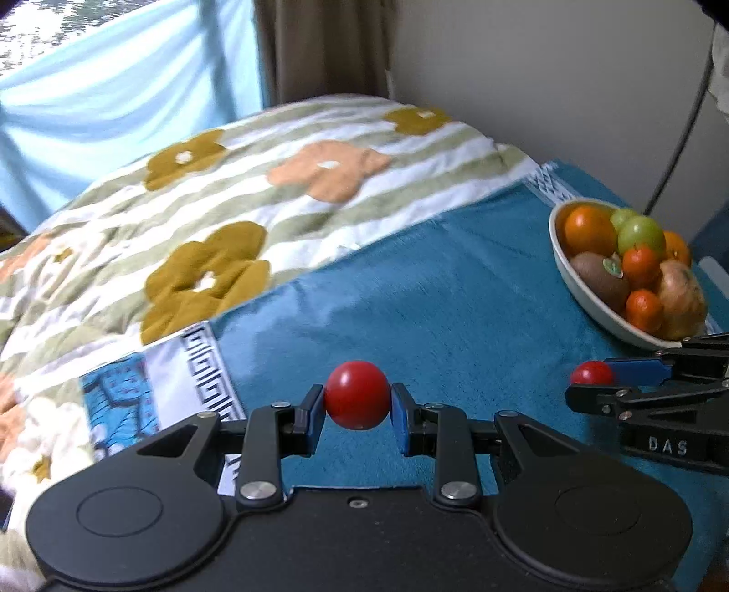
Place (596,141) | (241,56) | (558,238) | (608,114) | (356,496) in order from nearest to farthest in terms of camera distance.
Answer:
(356,496)
(558,238)
(608,114)
(596,141)
(241,56)

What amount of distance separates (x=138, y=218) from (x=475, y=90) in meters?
1.119

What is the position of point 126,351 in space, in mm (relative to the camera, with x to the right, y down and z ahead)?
(-393, 62, 479)

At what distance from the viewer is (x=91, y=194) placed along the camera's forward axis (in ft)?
2.495

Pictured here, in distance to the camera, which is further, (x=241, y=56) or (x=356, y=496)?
(x=241, y=56)

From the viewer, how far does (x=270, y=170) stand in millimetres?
752

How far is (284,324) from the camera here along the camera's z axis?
25.6 centimetres

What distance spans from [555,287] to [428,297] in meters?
0.122

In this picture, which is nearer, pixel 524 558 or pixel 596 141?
pixel 524 558

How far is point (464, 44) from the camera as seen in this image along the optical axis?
83.5cm

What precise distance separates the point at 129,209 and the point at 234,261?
454 millimetres

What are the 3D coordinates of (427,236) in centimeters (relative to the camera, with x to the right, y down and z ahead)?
(6.5, -7.5, 31.2)

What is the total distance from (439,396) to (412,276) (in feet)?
0.356

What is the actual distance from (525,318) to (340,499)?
23.8 cm

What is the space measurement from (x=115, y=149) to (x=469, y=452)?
1.503m

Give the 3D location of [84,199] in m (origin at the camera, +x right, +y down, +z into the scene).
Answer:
(-0.846, -0.359, 0.751)

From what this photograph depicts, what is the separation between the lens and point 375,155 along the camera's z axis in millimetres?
787

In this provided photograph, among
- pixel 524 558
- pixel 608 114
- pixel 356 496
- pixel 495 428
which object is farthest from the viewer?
pixel 608 114

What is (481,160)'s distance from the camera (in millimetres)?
740

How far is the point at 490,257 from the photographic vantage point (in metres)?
0.293

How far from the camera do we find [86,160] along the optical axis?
0.912 meters

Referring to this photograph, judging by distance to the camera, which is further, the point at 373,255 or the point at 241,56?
the point at 241,56

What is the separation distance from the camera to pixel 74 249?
2.028ft
